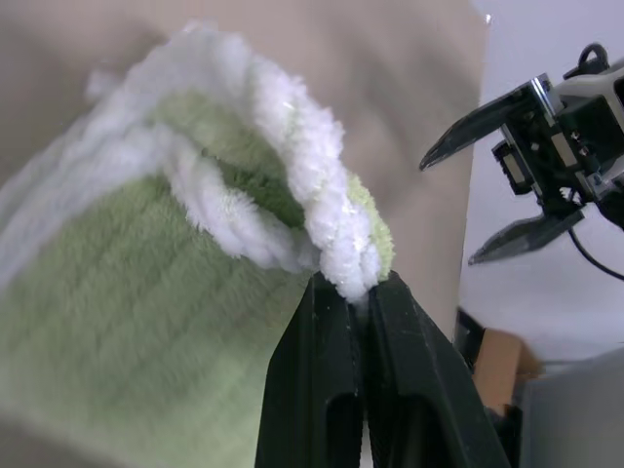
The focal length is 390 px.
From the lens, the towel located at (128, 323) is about 10.2 cm away.
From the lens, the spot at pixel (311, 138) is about 6.8 cm away.
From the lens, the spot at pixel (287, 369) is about 6.5 cm away.
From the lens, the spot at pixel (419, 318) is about 7.1 cm away.
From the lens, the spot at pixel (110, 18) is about 17.2 cm away.
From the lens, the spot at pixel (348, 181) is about 7.2 cm away.
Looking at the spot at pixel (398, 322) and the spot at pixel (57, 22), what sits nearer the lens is the spot at pixel (398, 322).
